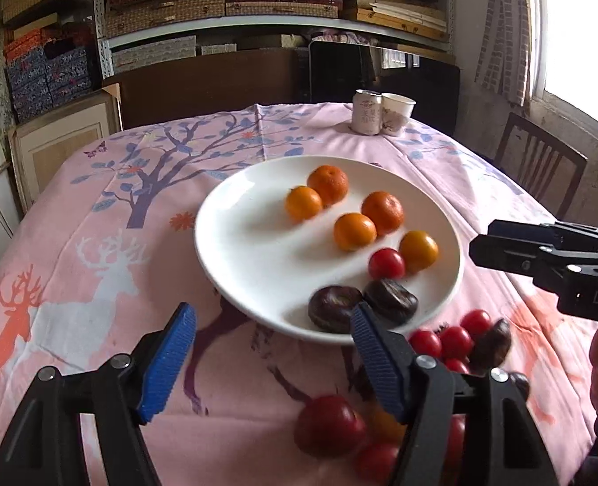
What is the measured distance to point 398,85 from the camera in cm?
118.3

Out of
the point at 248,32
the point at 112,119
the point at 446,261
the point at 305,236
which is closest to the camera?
the point at 446,261

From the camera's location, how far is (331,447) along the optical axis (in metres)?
0.116

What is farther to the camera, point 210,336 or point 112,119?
point 112,119

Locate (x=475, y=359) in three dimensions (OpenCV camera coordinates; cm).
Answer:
(13.6, 8.8, 16.3)

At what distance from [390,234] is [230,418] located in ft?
0.761

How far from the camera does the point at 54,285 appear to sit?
197 millimetres

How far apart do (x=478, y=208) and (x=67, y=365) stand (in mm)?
518

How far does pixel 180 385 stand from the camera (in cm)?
16.0

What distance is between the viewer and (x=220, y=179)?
1.185 feet

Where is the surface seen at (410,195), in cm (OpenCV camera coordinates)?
(13.5, -5.6, 30.9)

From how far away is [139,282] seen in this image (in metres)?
0.222

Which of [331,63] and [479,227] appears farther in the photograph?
[331,63]

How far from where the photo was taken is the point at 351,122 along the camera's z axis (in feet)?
1.785

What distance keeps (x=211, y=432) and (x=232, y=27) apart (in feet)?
4.699

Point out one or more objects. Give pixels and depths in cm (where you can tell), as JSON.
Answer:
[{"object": "drink can", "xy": [367, 113], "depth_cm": 50.3}, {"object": "white plate", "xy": [241, 230], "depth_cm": 26.9}, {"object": "wooden chair", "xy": [539, 168]}, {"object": "red plum-like fruit", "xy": [328, 426], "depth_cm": 11.9}, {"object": "paper cup", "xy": [397, 114], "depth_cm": 50.3}]

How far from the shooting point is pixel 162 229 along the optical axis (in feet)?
0.915

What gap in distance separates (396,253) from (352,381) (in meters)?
0.110
